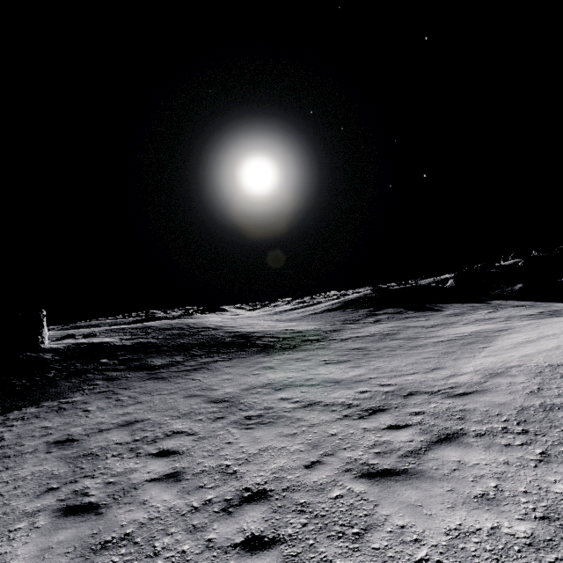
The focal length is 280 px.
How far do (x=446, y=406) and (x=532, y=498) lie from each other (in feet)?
11.2

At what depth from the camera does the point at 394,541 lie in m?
3.62

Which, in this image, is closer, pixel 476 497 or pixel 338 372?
pixel 476 497

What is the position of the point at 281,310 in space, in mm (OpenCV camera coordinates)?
(83, 5591, 53406)

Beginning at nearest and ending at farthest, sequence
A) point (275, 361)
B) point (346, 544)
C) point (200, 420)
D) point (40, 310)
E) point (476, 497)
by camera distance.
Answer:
1. point (346, 544)
2. point (476, 497)
3. point (200, 420)
4. point (275, 361)
5. point (40, 310)

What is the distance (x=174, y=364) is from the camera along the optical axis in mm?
16812

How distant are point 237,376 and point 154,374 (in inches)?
206

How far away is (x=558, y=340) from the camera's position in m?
10.1

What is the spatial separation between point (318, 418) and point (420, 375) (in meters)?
4.48

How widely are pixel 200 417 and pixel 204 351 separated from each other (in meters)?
10.2

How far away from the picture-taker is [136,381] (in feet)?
47.3

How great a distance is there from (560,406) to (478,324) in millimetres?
13474

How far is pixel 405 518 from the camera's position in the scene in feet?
13.0

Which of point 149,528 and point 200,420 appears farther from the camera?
point 200,420

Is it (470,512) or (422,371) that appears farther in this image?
(422,371)

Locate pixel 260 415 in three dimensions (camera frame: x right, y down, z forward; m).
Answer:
(-0.64, 4.14, 8.69)

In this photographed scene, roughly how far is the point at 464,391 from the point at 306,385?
5.22 meters

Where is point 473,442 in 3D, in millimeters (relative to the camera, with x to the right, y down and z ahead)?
(3715, 3120, 5441)

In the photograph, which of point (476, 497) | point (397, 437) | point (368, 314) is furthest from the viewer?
point (368, 314)

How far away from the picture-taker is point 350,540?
3.77 metres

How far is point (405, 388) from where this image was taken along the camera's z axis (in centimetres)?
905

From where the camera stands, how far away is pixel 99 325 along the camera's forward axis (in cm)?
4338

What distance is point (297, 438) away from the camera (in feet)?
22.7
